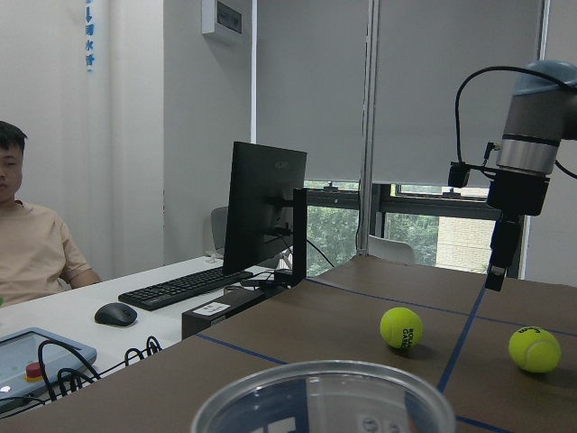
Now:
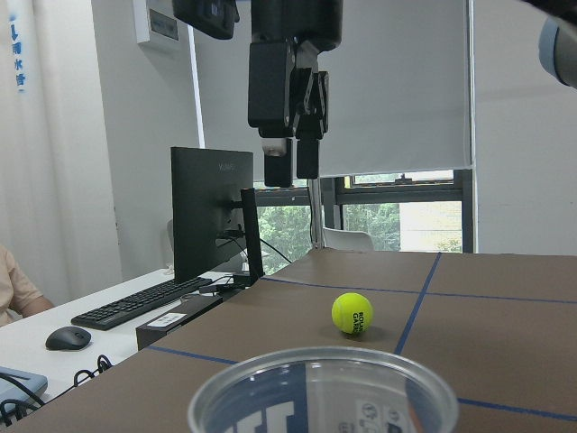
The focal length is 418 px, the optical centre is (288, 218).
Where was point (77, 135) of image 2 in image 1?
[137, 118]
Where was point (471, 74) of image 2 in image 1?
hidden
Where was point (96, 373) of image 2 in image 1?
[144, 352]
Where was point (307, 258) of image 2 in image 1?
[351, 264]
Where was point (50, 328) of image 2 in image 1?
[99, 302]
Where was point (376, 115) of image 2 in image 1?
[432, 125]
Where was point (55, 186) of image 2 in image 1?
[110, 165]
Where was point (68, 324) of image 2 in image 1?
[116, 300]
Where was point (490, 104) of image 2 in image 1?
hidden
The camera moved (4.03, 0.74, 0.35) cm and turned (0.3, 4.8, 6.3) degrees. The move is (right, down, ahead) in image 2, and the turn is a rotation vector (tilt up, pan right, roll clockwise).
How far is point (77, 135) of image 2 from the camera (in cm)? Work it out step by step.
Same point in image 1: (137, 118)
Lens distortion: small
Corrected for the turn = (137, 118) rotated by (-0.3, -4.8, -6.3) degrees = (86, 136)
Disparity in x = 86 - 77 = 9 px, too small to triangulate
Depth ~ 219.8 cm
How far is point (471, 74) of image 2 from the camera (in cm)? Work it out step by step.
Same point in image 1: hidden, so can't triangulate
Depth ~ 225.8 cm
